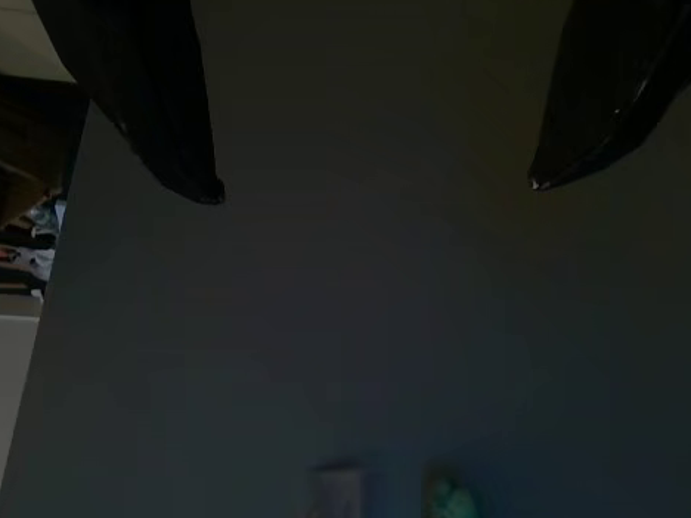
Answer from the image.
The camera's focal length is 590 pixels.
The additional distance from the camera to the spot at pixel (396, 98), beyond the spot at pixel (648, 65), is 28.4 inches.
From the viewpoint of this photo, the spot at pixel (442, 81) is 32.3 inches away.
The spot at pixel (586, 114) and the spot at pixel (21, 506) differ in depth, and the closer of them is the spot at pixel (586, 114).
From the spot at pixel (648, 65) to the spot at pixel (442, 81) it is 30.8 inches.
